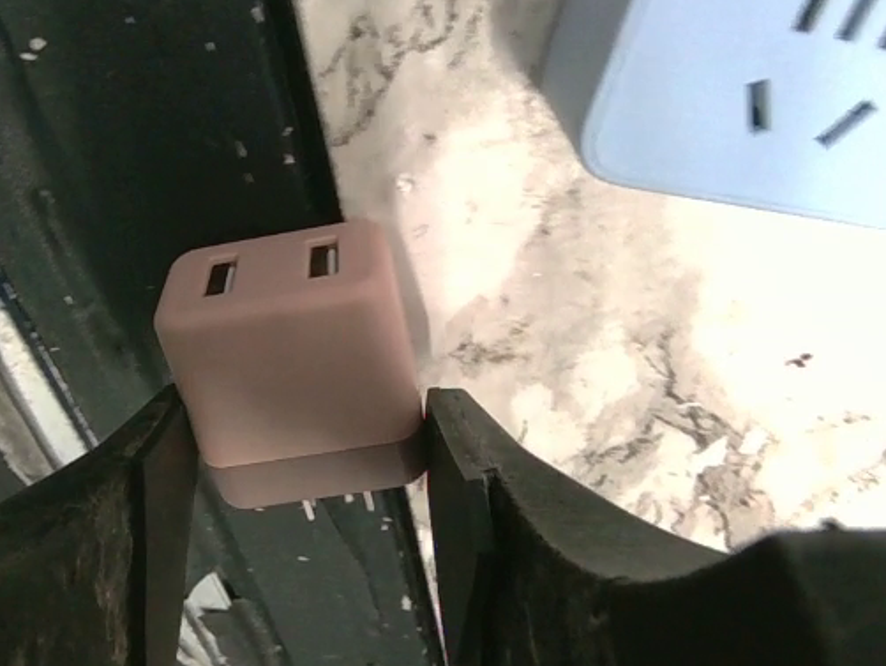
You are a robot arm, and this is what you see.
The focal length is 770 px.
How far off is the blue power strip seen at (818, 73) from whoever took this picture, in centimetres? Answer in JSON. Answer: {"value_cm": 10}
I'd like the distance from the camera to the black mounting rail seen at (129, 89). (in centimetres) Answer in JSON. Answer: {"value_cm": 12}
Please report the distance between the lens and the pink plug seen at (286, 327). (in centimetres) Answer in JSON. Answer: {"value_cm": 12}
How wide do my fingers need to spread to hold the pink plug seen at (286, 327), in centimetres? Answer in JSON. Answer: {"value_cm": 4}
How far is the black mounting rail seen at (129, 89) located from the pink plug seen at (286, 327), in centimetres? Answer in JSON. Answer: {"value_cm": 5}
